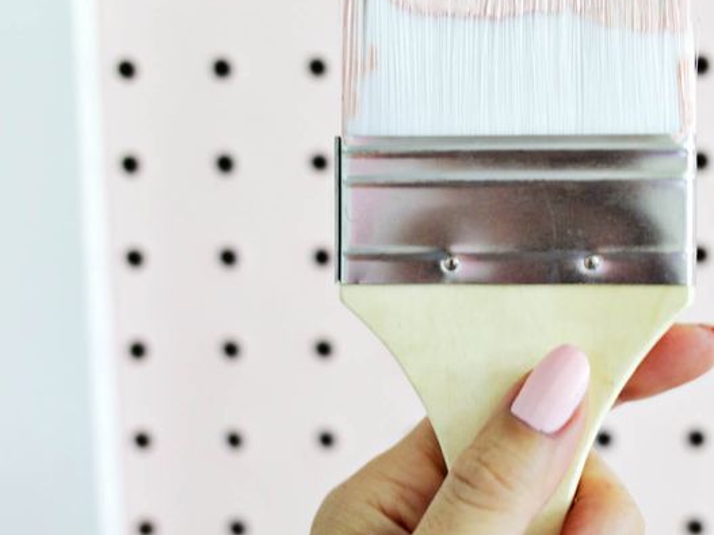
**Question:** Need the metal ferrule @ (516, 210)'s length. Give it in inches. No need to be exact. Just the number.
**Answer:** 3

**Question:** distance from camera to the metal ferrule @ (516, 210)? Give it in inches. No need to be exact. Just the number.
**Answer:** 12

